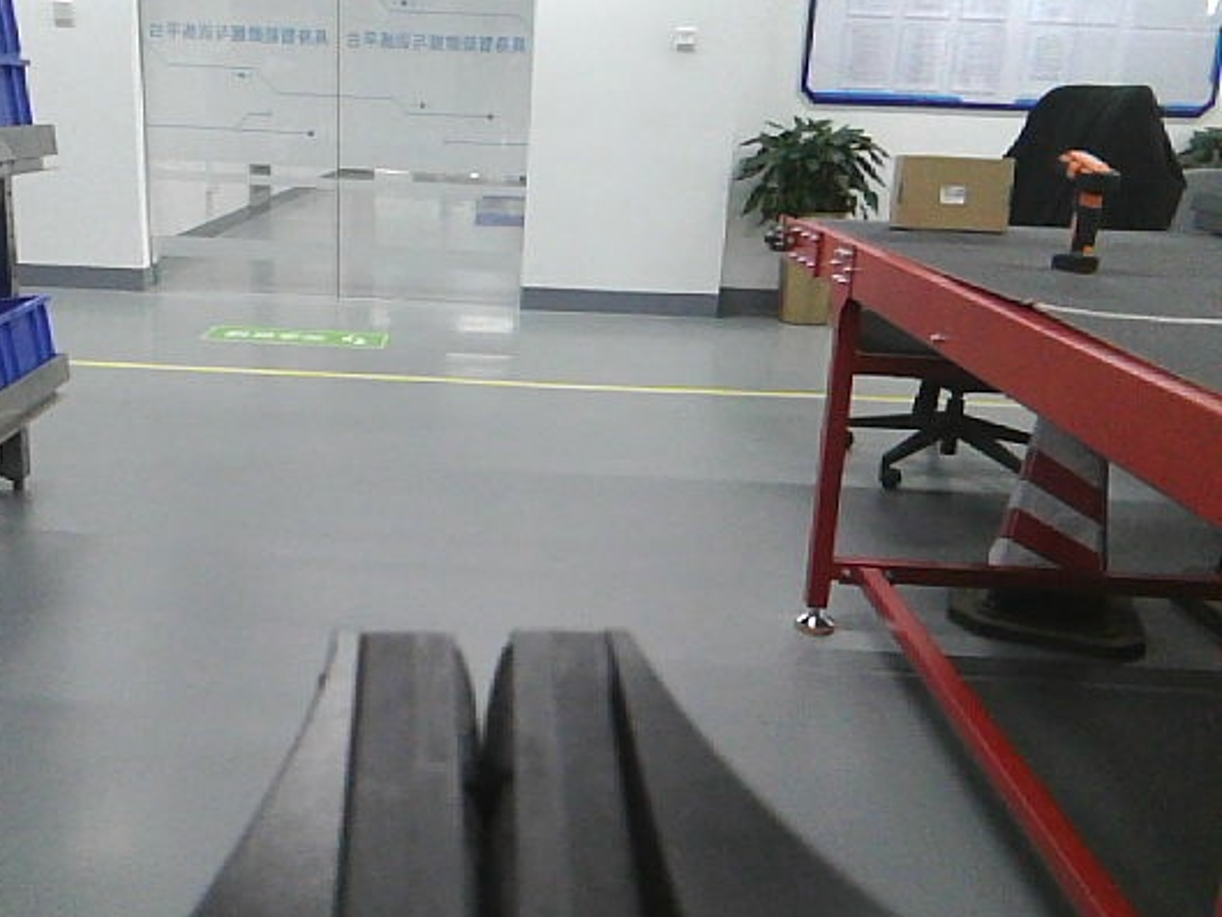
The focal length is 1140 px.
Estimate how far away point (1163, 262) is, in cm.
188.8
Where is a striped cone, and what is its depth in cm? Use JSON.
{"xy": [1054, 527], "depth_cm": 222.5}
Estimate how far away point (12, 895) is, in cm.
145.9
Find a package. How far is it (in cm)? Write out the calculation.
Pixel: (941, 192)
Edges: (896, 190), (1009, 195)
Apparent size = √((1009 − 896)² + (195 − 190)²) = 113 px
Physical size ≈ 23.5 cm
Depth = focal length × physical size / apparent size = 1140 × 23.5 / 113 = 237.1 cm
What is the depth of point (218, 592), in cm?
234.1
